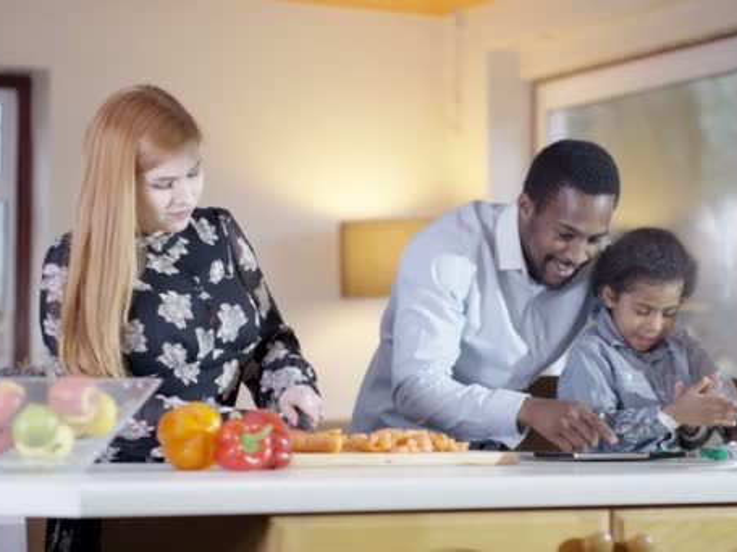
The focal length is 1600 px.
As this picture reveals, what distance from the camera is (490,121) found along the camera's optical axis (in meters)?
6.40

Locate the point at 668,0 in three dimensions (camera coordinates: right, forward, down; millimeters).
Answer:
(1031, 5490, -947)

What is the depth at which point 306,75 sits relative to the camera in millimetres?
6429

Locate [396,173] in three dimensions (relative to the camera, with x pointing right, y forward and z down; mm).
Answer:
(118, 6633, -426)

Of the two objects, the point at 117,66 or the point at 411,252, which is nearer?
the point at 411,252

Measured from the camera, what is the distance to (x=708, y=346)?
5588 millimetres

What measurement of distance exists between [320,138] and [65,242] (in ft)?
13.3

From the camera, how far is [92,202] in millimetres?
2316

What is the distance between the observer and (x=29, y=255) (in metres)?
6.04

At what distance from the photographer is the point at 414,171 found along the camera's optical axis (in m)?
6.67

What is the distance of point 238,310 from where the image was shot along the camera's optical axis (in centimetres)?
262

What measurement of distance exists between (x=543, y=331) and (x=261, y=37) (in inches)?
152

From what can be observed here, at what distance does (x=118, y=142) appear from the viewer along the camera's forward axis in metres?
2.34

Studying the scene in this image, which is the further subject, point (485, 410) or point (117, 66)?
point (117, 66)

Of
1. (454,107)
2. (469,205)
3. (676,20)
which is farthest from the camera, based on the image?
(454,107)

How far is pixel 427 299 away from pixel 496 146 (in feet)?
12.7

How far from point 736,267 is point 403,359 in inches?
123

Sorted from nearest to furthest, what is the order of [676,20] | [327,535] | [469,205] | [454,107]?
[327,535], [469,205], [676,20], [454,107]

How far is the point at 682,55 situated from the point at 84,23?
7.27ft

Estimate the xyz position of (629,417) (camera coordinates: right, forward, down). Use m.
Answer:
(0.38, 2.31, 0.20)

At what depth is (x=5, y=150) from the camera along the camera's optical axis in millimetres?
6075

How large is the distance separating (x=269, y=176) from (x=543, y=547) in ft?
15.2

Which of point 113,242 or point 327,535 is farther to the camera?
point 113,242
